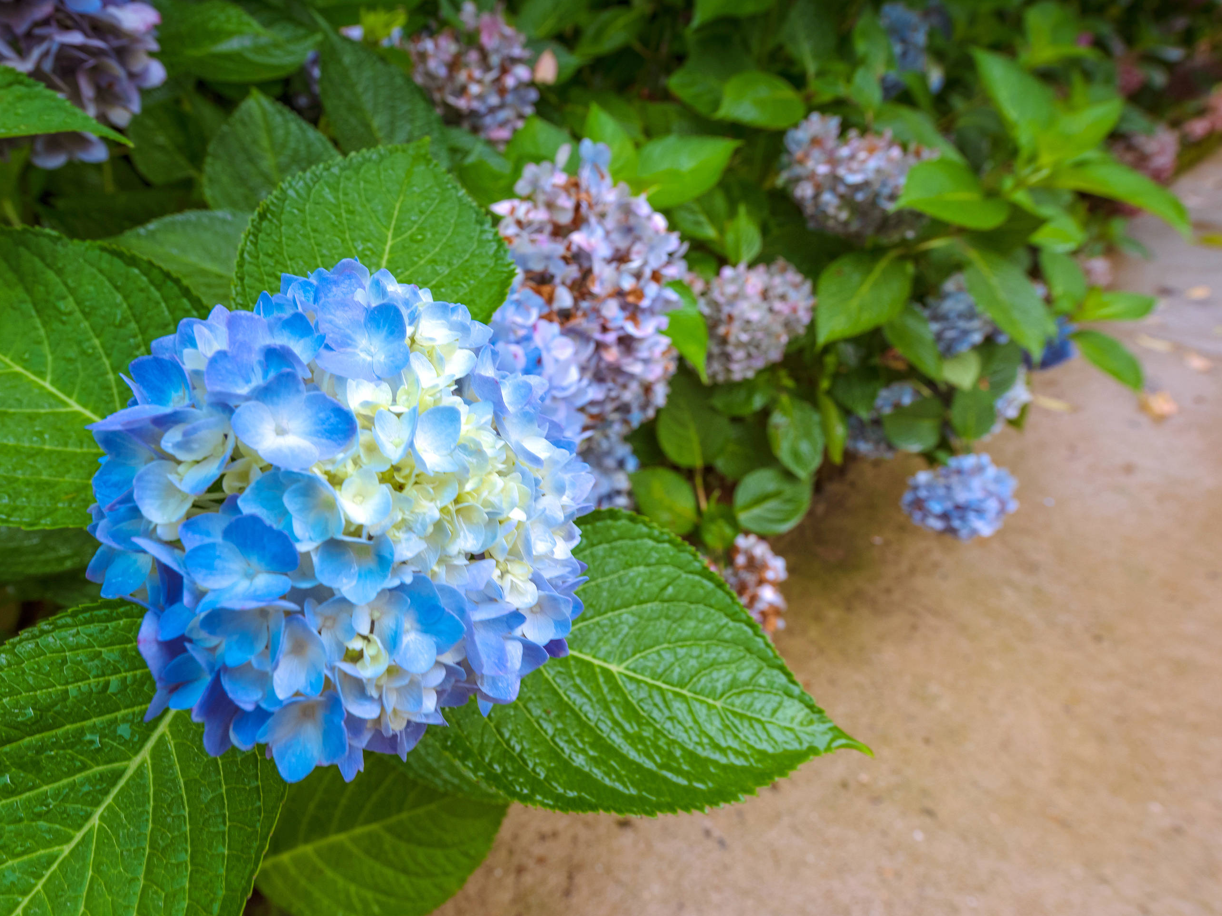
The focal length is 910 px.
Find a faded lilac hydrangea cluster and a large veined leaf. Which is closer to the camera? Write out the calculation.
Faded lilac hydrangea cluster: pixel (592, 305), depth ≈ 37.3 cm
Large veined leaf: pixel (643, 691), depth ≈ 27.4 cm
Comparison: 27.4 < 37.3
Closer to the camera: large veined leaf
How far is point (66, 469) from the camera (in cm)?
26.4
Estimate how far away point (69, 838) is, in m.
0.228
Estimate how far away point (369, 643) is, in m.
0.213
